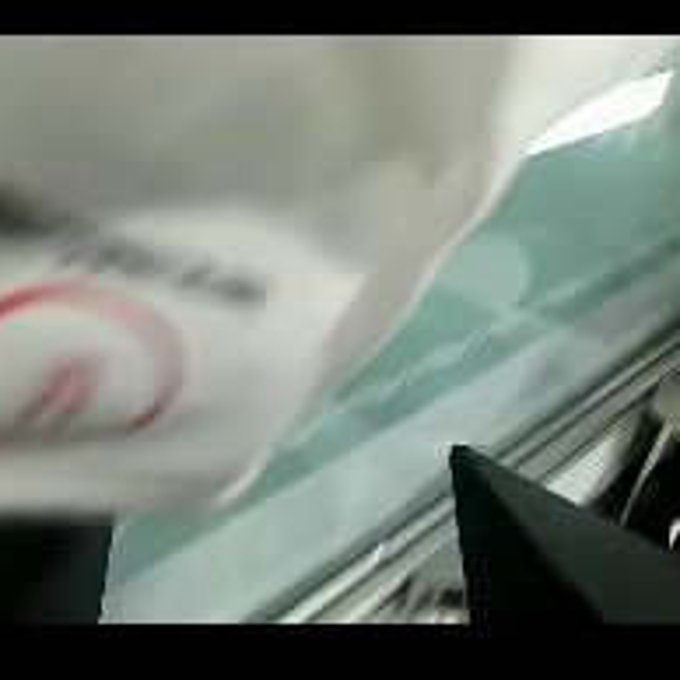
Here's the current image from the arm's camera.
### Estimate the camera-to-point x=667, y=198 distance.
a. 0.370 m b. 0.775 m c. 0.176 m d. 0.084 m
a. 0.370 m

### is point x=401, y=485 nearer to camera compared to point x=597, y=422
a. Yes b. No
a. Yes

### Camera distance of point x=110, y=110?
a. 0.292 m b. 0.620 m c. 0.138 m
c. 0.138 m

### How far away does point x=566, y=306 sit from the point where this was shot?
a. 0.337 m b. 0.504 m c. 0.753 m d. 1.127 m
a. 0.337 m

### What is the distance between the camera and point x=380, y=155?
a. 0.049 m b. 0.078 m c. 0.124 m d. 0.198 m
d. 0.198 m

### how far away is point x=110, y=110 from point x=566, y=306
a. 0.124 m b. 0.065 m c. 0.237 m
c. 0.237 m

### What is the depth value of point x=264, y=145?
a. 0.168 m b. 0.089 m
a. 0.168 m

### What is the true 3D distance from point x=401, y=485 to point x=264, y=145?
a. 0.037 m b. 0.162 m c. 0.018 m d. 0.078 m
b. 0.162 m

